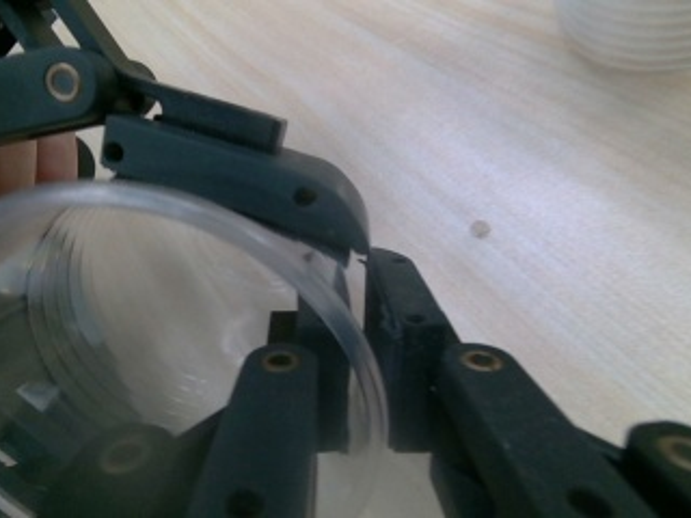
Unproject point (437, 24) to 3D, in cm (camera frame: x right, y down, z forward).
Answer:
(3.7, -9.5, 19.3)

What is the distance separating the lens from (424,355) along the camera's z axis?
0.258ft

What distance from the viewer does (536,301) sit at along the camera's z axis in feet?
0.480

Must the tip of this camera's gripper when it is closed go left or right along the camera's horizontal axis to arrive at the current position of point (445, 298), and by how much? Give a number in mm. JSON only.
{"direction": "right", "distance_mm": 33}

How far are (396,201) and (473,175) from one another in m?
0.029

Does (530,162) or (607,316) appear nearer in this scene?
(607,316)

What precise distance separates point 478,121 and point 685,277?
8.0 cm

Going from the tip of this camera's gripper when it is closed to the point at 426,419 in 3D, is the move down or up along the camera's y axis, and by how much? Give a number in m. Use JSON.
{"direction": "down", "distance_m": 0.018}

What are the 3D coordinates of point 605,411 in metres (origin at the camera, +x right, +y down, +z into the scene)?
(0.070, 0.041, 0.131)

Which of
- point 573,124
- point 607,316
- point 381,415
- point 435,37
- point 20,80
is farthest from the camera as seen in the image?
point 435,37

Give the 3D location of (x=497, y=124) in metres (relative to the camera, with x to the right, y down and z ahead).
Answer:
(0.053, -0.048, 0.169)

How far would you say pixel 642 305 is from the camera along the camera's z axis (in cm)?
13.5

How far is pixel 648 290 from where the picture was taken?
136 mm

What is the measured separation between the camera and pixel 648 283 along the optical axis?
0.136 meters

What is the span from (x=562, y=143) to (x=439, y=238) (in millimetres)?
49

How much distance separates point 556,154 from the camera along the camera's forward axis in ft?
0.517

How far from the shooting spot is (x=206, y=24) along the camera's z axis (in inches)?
10.26

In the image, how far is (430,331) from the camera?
0.257 ft

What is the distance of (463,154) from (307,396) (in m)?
0.132

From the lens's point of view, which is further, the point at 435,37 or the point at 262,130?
the point at 435,37

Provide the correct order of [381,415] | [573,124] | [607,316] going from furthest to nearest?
[573,124] > [607,316] > [381,415]

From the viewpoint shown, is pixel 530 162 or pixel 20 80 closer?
pixel 20 80

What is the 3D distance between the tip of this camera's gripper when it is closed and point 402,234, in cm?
6.4

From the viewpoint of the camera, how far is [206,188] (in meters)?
0.057

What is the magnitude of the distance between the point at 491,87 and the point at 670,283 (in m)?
0.088

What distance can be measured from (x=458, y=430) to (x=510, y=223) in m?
0.106

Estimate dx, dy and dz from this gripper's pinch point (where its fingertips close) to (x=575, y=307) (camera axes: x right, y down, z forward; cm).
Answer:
(6.6, 0.6, 2.9)
